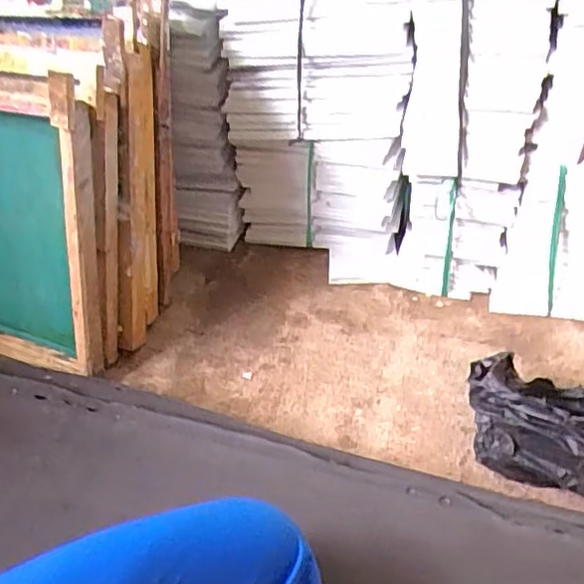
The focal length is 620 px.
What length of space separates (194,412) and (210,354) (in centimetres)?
16.3

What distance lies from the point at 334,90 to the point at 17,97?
40.7 cm

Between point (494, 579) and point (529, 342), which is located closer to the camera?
point (494, 579)

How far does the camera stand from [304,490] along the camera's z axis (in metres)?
0.66

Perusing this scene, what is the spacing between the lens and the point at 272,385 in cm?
86.9

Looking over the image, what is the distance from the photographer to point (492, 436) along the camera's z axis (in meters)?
0.73

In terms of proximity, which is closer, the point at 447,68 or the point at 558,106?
the point at 558,106

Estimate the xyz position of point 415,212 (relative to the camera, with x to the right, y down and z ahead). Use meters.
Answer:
(0.184, -0.118, 0.931)

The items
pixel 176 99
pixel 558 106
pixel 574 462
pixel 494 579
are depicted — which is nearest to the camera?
pixel 494 579

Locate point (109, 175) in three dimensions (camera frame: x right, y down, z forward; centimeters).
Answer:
(-24.0, -15.2, 82.1)

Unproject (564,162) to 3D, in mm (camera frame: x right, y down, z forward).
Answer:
(344, -162, 797)

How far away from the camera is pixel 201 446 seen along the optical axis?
0.71m

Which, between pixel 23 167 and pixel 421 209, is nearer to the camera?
pixel 23 167

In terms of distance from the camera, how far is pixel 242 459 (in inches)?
27.44

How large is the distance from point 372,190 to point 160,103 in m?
0.34

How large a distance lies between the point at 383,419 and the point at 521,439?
0.19m

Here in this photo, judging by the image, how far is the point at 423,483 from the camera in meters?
0.66

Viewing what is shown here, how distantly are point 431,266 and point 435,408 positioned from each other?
0.802 feet

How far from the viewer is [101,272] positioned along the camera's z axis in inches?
32.82

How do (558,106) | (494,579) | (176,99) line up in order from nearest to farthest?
(494,579) < (558,106) < (176,99)

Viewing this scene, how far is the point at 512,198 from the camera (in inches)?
33.45

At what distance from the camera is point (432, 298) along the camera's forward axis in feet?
3.16

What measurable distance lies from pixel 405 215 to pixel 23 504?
0.69 m
